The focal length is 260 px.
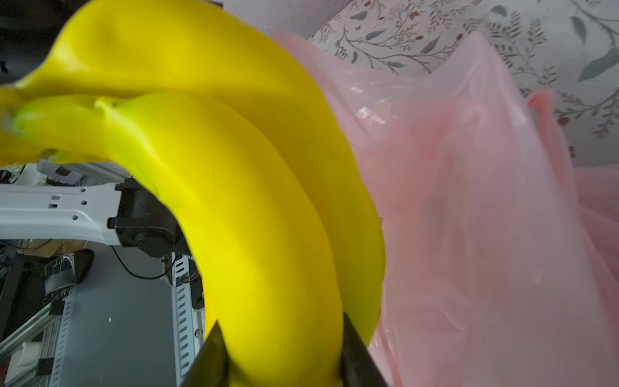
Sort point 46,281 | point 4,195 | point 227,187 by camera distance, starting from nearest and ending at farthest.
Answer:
point 227,187 → point 4,195 → point 46,281

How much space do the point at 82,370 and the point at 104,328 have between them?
0.075 m

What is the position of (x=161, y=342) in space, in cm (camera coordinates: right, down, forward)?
(-23.7, 22.1, 41.2)

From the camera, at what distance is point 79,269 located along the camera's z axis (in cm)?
56.6

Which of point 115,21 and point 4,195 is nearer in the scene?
point 115,21

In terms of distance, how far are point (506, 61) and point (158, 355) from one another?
0.603m

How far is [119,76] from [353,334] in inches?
3.47

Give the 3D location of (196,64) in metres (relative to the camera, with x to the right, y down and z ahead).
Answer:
(-0.030, -0.032, 0.066)

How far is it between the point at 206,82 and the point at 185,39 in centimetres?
1.1

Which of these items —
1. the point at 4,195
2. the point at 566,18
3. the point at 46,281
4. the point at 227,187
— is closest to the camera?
the point at 227,187

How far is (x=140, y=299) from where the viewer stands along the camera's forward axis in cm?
47.0

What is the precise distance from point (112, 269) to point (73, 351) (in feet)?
0.522

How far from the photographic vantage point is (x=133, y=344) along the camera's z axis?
43.9 cm

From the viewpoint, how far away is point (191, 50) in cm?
6.5

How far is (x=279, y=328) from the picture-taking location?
0.061 metres

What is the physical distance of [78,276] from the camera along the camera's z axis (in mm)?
564

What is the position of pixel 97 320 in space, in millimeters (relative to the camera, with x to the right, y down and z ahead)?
(-434, 241, 511)

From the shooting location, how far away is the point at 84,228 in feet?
0.925

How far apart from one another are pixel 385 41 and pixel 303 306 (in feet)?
1.446

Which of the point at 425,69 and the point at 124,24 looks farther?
the point at 425,69

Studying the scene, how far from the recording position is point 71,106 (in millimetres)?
59

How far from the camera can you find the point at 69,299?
1.924ft
